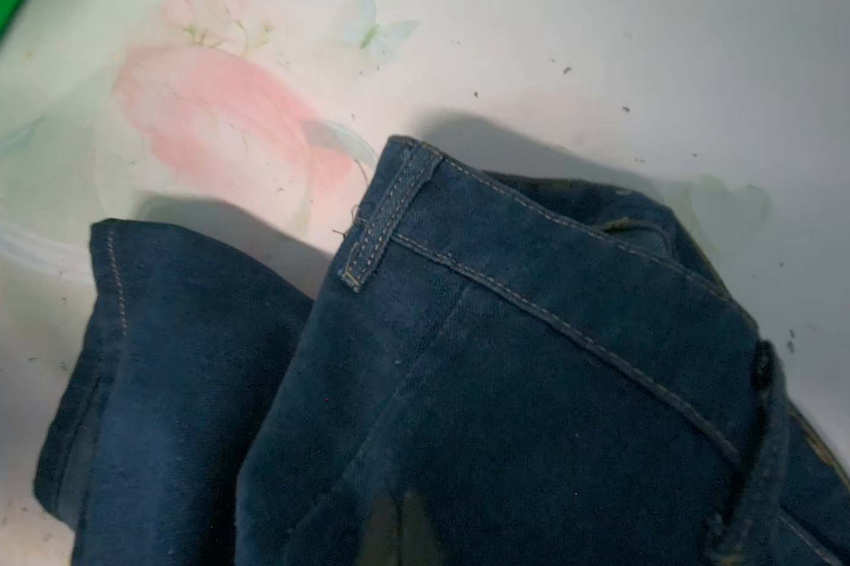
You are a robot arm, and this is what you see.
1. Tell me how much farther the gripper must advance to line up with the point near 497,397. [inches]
About 1.6in
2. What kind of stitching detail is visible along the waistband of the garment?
Lines of light tan stitching run along the waistband.
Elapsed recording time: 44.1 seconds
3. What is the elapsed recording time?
The elapsed recording time is 44.1 seconds.
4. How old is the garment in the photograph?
The age of the garment cannot be determined from the photograph.
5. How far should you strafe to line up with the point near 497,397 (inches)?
Right by 1.4in
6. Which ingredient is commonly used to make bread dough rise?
Yeast.
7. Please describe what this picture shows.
The picture shows a dark blue denim garment with a waistband and belt loops lying on a pale surface decorated with faded floral and butterfly designs, with the tips of a gripper visible at the bottom edge.
